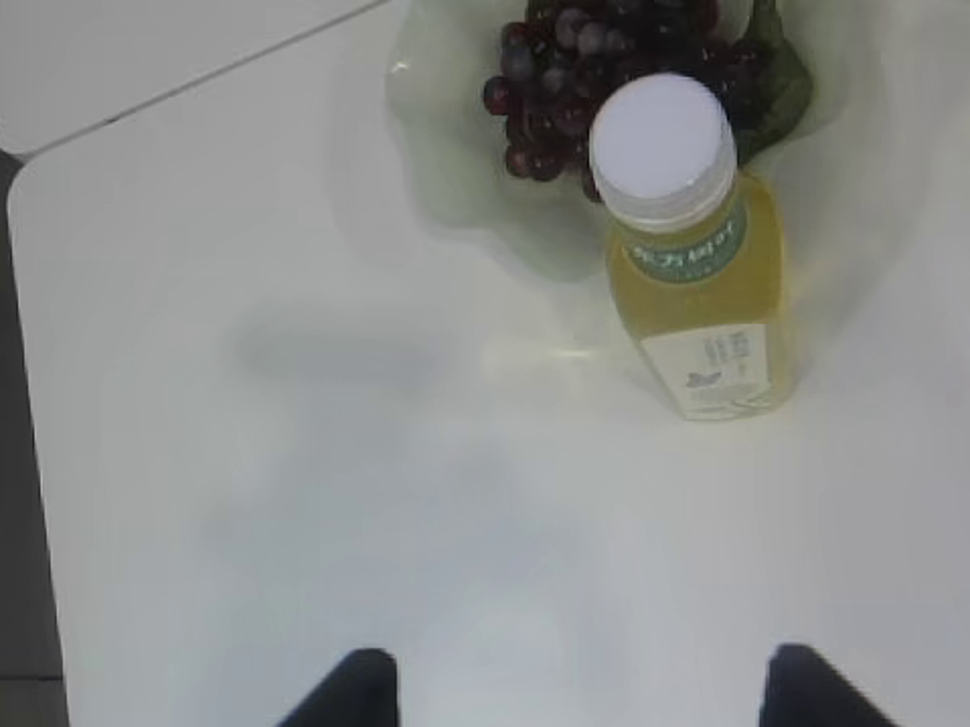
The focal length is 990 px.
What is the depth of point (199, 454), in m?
0.535
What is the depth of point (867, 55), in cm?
48.7
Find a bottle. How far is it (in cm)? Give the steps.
Pixel: (693, 252)
Edges: (608, 260), (780, 233)
Size in the image = √((780 - 608)² + (260 - 233)²) = 174 px
Physical size ≈ 5.8 cm
Distance from the camera = focal length · physical size / size in the image = 990 · 5.8 / 174 = 33.0 cm
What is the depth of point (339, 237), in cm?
54.3
